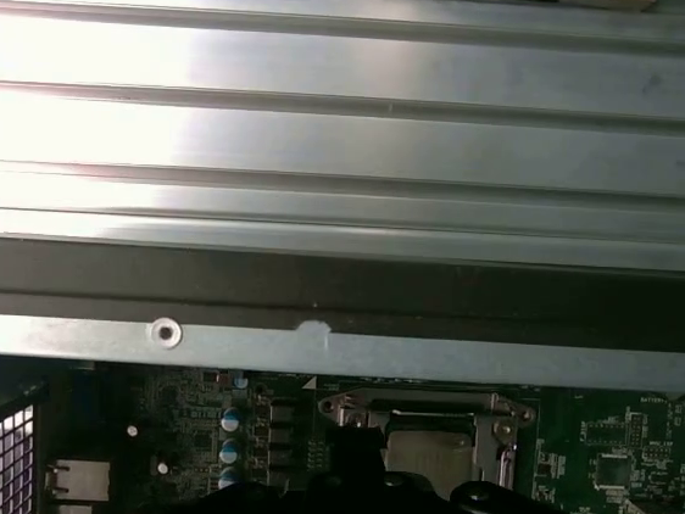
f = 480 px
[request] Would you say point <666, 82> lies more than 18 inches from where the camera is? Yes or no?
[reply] No.
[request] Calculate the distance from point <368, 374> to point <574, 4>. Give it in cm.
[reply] Approx. 26.1 centimetres.
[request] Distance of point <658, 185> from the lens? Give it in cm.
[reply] Approx. 26.1 centimetres.
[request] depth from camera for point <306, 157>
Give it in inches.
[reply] Approx. 9.9 inches.
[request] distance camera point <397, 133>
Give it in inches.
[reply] Approx. 9.9 inches.
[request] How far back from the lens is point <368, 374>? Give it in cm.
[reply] Approx. 7.8 centimetres.
